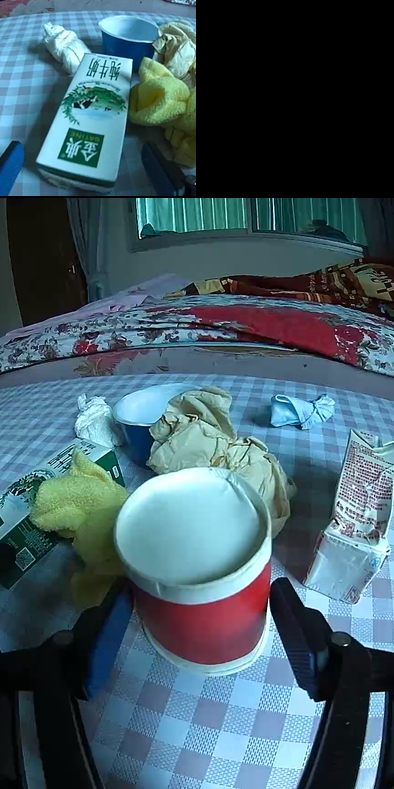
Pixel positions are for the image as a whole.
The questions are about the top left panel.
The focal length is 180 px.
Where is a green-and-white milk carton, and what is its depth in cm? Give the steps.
Pixel: (90, 119)
Edges: (54, 116), (125, 128)
Span in the image = √((125 − 54)² + (128 − 116)²) = 72 px
Actual span ≈ 5.2 cm
Depth = focal length × actual span ÷ span in the image = 180 × 5.2 ÷ 72 = 13.0 cm
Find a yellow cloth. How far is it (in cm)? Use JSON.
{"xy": [172, 110], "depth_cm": 12.5}
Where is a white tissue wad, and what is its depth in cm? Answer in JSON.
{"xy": [63, 46], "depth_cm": 22.0}
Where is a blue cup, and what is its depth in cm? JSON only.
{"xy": [127, 40], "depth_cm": 18.8}
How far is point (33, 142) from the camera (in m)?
0.155
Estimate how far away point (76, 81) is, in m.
0.157
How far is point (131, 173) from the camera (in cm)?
13.5
